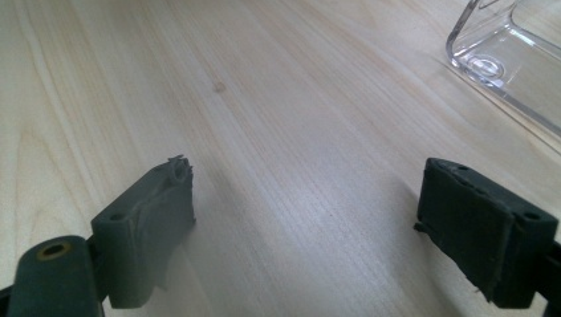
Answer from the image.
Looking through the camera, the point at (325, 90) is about 13.0 cm away.
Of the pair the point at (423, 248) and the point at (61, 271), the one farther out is the point at (423, 248).
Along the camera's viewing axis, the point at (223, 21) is 15.4 cm out.
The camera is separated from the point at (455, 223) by 7.4 cm.
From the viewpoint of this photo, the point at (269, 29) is 15.0 cm away.
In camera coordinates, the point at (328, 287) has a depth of 9.1 cm.
